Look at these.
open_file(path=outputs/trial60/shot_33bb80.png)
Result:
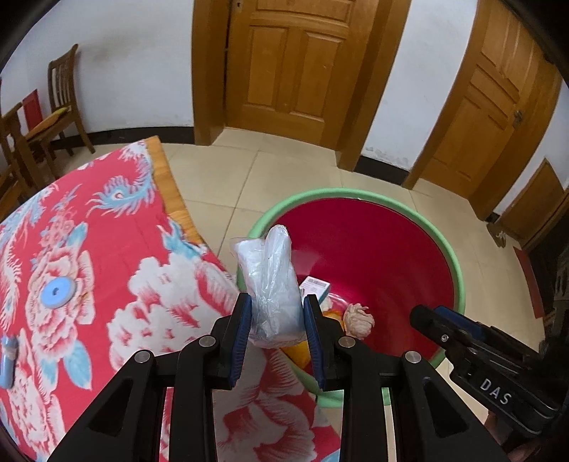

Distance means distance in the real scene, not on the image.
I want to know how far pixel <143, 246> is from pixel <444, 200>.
173.1 centimeters
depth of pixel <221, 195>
96.9 centimeters
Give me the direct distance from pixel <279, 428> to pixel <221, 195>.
97.0 centimeters
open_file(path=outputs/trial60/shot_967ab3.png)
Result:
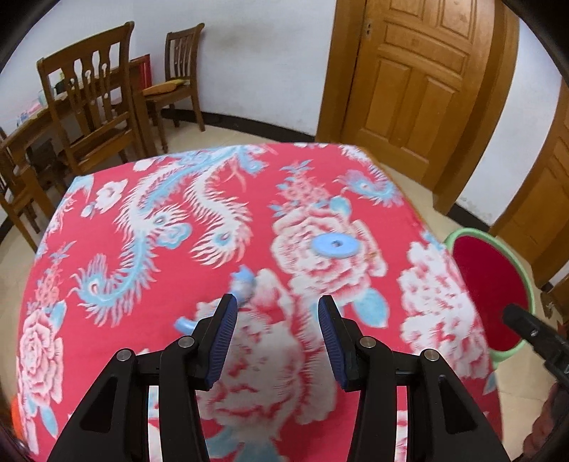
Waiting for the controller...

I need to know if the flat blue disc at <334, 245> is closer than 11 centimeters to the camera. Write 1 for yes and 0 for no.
0
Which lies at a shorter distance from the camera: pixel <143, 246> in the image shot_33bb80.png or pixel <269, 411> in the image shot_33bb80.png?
pixel <269, 411> in the image shot_33bb80.png
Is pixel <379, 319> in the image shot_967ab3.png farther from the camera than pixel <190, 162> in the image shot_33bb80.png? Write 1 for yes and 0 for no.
0
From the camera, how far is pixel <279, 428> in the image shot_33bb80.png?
9.9 centimeters
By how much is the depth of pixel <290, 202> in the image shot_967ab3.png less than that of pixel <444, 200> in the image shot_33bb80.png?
100.3 centimeters
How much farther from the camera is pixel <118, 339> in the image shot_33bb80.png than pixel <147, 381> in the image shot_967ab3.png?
5.1 centimeters
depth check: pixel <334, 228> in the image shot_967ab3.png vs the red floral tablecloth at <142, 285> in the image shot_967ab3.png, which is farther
pixel <334, 228> in the image shot_967ab3.png
